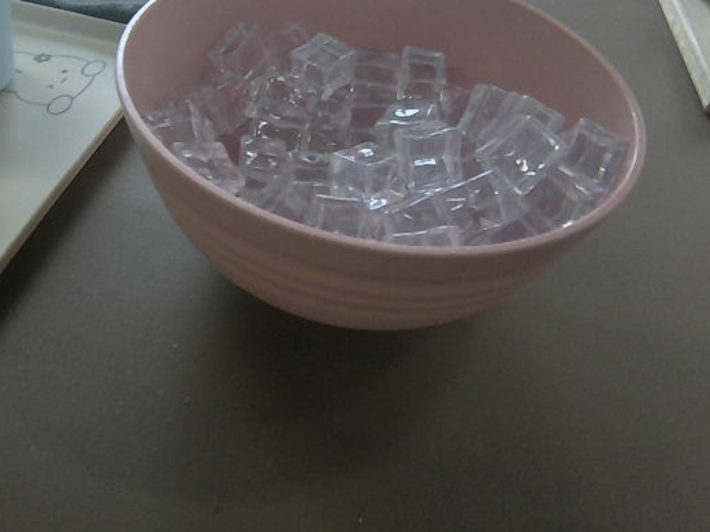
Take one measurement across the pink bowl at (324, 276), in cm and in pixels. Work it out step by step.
Real size ~ 16.4 cm
Opposite edges: (123, 109), (634, 182)
Apparent size = sqrt((634 - 123)**2 + (182 - 109)**2) = 516 px
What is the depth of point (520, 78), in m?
0.286
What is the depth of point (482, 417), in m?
0.241
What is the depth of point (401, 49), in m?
0.314
